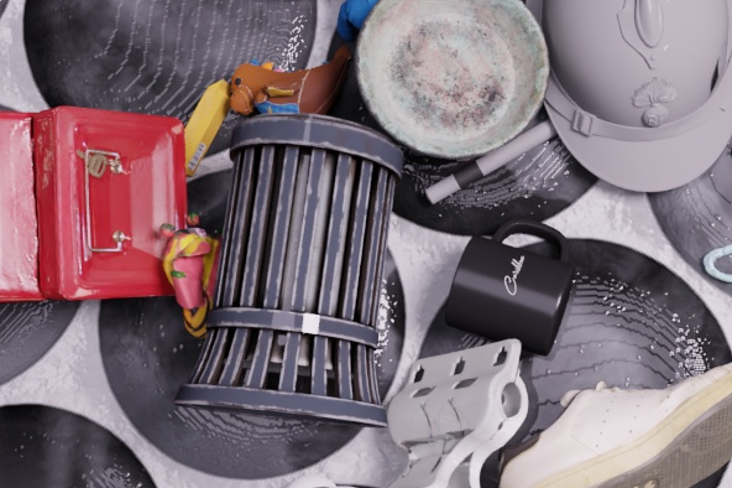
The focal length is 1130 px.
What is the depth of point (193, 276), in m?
0.922
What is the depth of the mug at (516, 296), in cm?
93.6
